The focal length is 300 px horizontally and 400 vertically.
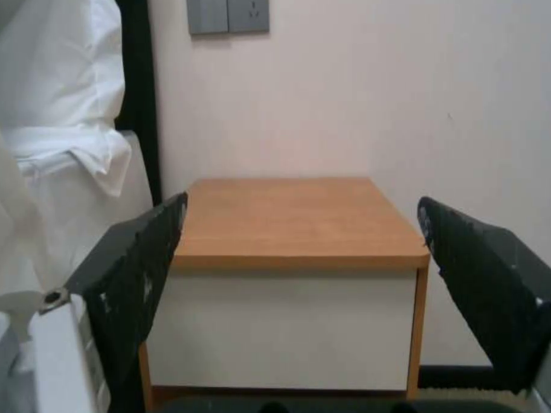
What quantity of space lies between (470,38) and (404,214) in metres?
0.30

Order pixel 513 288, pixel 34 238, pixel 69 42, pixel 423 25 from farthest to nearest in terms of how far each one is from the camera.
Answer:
pixel 423 25 → pixel 69 42 → pixel 34 238 → pixel 513 288

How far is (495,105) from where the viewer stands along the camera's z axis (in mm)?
609

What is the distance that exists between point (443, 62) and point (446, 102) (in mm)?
62

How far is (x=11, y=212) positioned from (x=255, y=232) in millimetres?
256

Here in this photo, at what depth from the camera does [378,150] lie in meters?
0.64

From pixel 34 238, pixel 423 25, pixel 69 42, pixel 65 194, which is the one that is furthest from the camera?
pixel 423 25

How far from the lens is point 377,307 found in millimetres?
371

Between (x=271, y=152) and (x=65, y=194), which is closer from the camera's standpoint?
(x=65, y=194)

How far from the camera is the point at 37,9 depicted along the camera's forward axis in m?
0.43

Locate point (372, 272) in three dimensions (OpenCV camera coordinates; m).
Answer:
(0.120, 0.061, 0.360)

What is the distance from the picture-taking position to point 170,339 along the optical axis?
395 mm

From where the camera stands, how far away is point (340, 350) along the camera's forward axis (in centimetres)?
38.7

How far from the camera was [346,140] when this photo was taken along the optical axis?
0.64 m

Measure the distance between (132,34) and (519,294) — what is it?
2.181ft

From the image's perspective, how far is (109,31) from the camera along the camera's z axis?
0.50m

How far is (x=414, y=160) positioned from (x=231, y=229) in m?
0.45

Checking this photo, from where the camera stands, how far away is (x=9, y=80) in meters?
0.40

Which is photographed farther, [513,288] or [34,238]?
[34,238]

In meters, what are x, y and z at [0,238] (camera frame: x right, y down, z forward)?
(-0.181, 0.016, 0.194)

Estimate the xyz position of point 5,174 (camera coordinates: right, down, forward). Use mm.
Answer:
(-181, -16, 197)

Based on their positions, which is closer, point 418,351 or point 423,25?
point 418,351

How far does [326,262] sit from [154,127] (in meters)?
0.48
